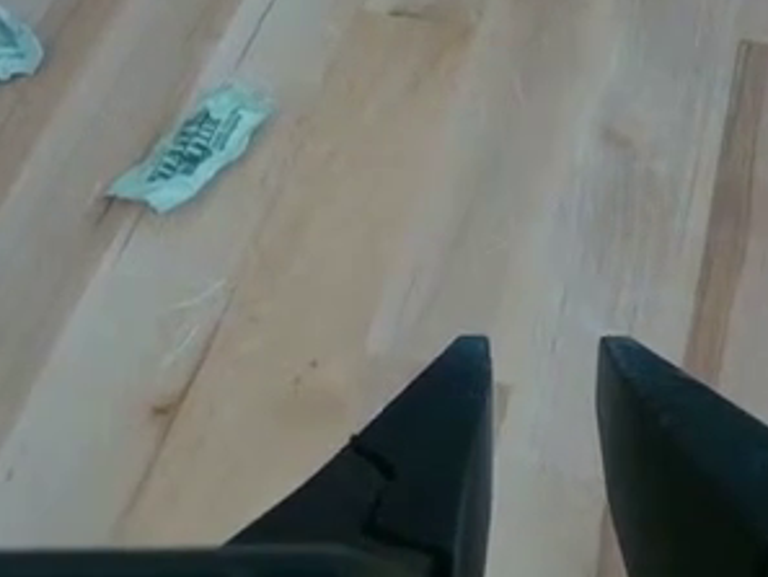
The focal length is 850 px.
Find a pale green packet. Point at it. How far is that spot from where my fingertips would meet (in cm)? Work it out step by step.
Where the fingertips would meet: at (563, 382), depth ≈ 10.9 cm
Pale green packet: at (208, 141), depth ≈ 27.2 cm
Ahead = object depth − fingertip depth = 27.2 − 10.9 = 16.3 cm
Right of the fingertips ≈ -9.9 cm
Down from the fingertips ≈ -5.0 cm
Straight-line distance = √(ahead² + right² + down²) = √(16.3² + (-9.9)² + (-5.0)²) = 19.7 cm
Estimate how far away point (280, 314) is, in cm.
24.4
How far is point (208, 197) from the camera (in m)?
0.266
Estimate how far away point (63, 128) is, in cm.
28.5
